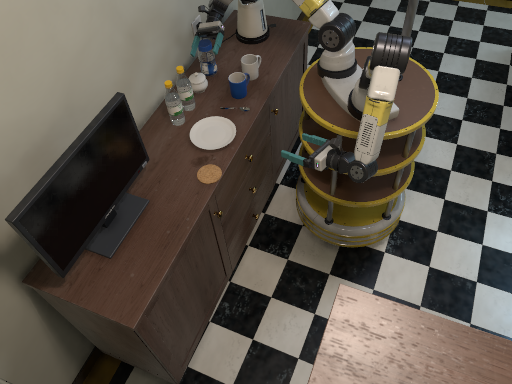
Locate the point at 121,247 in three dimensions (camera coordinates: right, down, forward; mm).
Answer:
(-483, 199, 1570)

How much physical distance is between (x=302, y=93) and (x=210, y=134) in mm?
431

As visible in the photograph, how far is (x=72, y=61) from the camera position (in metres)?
1.473

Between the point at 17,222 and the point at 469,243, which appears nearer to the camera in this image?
the point at 17,222

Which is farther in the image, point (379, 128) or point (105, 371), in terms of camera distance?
point (105, 371)

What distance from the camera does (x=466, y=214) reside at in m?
2.498

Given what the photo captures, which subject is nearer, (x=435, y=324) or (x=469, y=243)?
(x=435, y=324)

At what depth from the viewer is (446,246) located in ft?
7.817

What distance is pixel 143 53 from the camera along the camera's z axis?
1.828 meters

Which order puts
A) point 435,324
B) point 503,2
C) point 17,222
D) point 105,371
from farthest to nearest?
point 503,2
point 105,371
point 17,222
point 435,324

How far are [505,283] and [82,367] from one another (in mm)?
2121

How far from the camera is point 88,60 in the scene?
1.541 meters

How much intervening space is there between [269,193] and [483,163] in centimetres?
135.4

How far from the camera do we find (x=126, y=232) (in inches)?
62.76

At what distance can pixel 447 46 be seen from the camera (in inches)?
135.70

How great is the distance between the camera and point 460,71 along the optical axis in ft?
10.680

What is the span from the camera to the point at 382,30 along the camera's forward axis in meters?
3.632

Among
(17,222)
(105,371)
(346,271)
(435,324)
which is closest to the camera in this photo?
(435,324)

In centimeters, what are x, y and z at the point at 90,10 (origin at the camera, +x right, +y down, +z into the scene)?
(-56.2, -61.7, 148.6)

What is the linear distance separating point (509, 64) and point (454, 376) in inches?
131.18

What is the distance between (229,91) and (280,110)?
1.247 ft

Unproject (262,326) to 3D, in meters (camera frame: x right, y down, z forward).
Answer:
(0.032, 0.670, 2.178)

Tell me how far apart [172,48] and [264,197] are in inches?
36.94
